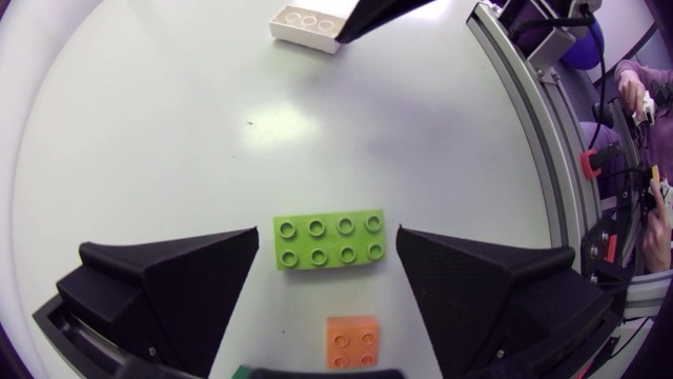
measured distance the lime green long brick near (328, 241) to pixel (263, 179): 6.4cm
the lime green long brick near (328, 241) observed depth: 12.8cm
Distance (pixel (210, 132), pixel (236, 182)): 4.8cm
